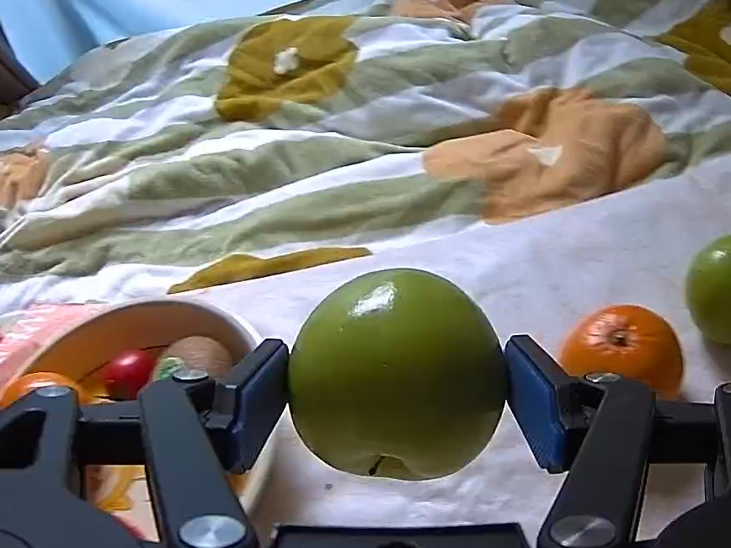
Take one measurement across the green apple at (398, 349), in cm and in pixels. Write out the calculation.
True size ≈ 4.9 cm
Edge pixels: (398, 268), (398, 479)
Size in the image = 479 − 268 = 211 px
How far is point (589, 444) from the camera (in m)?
0.082
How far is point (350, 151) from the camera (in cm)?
82.4
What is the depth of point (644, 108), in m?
0.723
